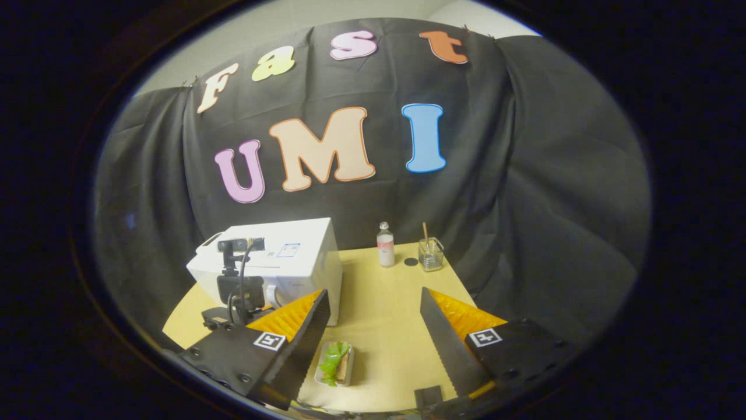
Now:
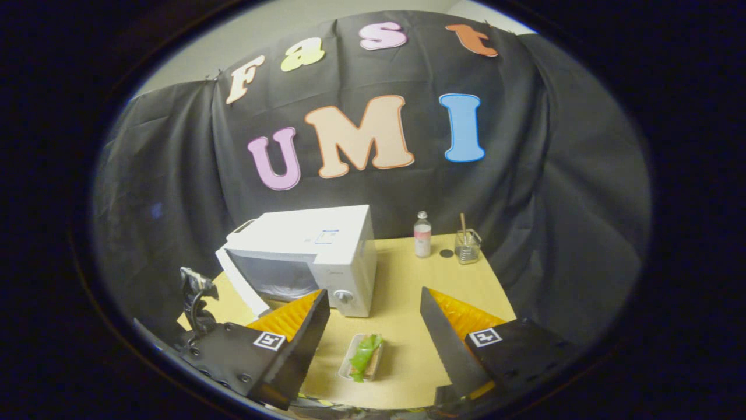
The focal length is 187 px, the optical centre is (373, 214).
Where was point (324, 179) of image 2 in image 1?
[288, 192]
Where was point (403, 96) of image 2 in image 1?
[365, 108]
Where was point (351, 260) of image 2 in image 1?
[311, 272]
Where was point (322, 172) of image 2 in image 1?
[285, 186]
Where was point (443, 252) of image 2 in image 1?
[407, 261]
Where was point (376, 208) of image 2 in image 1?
[338, 220]
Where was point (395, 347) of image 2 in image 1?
[366, 353]
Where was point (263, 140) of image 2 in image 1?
[229, 152]
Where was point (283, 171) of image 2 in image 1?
[248, 184]
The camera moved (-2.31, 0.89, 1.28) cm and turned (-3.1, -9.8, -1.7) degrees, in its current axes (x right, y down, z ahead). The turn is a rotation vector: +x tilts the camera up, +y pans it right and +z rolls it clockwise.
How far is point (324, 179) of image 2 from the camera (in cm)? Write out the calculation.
In image 1: (288, 192)
Lens distortion: too large to triangulate
Estimated depth ≈ 71.4 cm
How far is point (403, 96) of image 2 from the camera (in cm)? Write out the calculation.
In image 1: (365, 108)
Lens distortion: too large to triangulate
Estimated depth ≈ 52.2 cm
